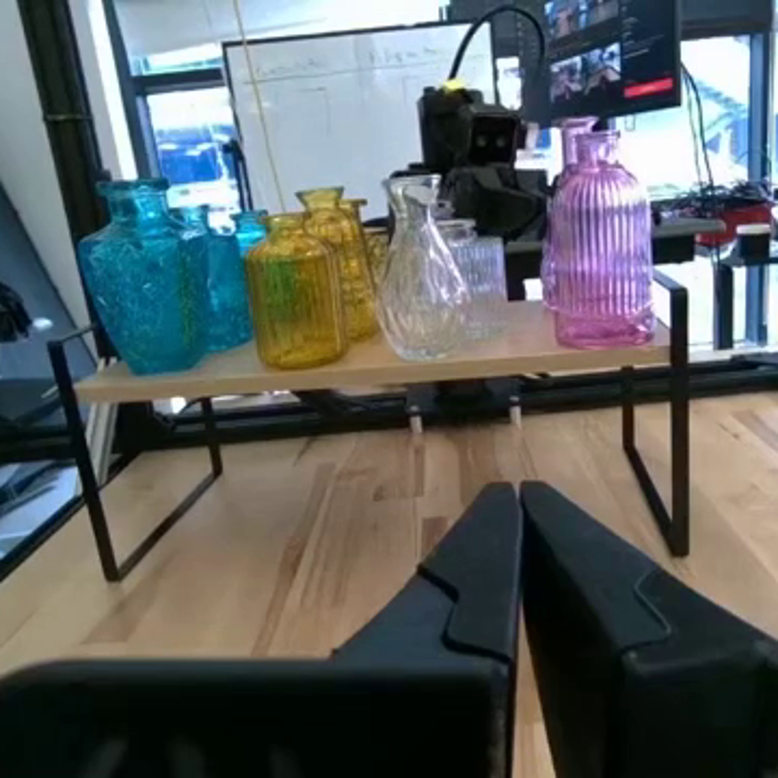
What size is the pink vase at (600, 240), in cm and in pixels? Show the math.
Real span ≈ 13.2 cm
Edge pixels: (598, 132), (603, 346)
Apparent span = √((603 − 598)² + (346 − 132)²) = 214 px
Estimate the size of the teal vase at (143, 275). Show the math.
Real span ≈ 12.7 cm
Edge pixels: (143, 180), (143, 372)
Apparent span = 372 − 180 = 192 px
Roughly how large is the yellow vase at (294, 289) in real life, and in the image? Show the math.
Real span ≈ 10.4 cm
Edge pixels: (285, 214), (304, 366)
Apparent span = √((304 − 285)² + (366 − 214)²) = 153 px
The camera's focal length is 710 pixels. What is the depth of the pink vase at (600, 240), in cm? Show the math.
Distance from the camera = focal length × real span / apparent span = 710 × 13.2 / 214 = 43.8 cm
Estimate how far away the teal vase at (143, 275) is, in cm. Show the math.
Distance from the camera = focal length × real span / apparent span = 710 × 12.7 / 192 = 47.0 cm
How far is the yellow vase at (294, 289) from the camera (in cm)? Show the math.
Distance from the camera = focal length × real span / apparent span = 710 × 10.4 / 153 = 48.3 cm
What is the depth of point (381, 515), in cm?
57.1
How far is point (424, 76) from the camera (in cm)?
298.6
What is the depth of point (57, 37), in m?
0.66
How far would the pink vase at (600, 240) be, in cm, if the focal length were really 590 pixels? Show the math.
Distance from the camera = focal length × real span / apparent span = 590 × 13.2 / 214 = 36.4 cm
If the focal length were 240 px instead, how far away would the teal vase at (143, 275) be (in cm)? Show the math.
Distance from the camera = focal length × real span / apparent span = 240 × 12.7 / 192 = 15.9 cm
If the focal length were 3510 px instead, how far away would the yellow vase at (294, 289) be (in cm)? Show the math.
Distance from the camera = focal length × real span / apparent span = 3510 × 10.4 / 153 = 238.6 cm
